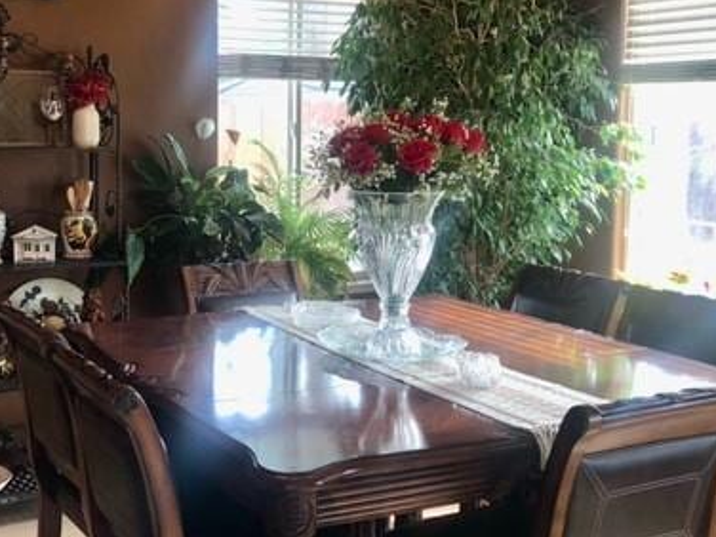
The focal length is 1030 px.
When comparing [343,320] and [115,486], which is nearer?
[115,486]

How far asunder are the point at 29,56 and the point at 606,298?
2.21m

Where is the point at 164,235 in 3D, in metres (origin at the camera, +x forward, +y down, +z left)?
(3.86, -0.13, 0.73)

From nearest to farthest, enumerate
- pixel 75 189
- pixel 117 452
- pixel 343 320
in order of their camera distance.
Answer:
pixel 117 452, pixel 343 320, pixel 75 189

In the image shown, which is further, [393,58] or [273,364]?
[393,58]

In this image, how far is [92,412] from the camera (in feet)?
6.41

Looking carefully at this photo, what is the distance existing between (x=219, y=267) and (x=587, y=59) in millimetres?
1648

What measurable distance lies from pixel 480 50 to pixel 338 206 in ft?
3.26

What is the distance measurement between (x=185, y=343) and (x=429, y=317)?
32.1 inches

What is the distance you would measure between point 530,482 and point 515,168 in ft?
6.51

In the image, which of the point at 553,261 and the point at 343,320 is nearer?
the point at 343,320

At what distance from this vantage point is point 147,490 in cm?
180

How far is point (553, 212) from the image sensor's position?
13.0 ft

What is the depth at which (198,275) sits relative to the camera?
3.21 m

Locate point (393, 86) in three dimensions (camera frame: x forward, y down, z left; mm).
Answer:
(4000, -710, -137)

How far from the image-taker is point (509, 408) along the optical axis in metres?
2.13

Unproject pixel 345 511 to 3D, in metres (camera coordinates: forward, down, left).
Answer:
(1.81, 0.42, 0.02)

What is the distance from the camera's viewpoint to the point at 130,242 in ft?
12.2

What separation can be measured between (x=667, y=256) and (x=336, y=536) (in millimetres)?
2345

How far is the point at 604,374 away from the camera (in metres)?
2.46

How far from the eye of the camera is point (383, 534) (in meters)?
2.55

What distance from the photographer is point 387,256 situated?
2.55 metres

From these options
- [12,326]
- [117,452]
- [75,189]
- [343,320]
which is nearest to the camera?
[117,452]
